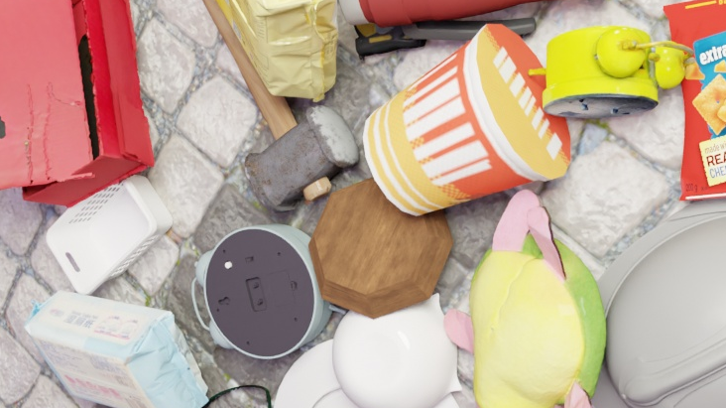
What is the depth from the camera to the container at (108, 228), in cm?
91.9
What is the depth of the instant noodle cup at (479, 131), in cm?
70.9
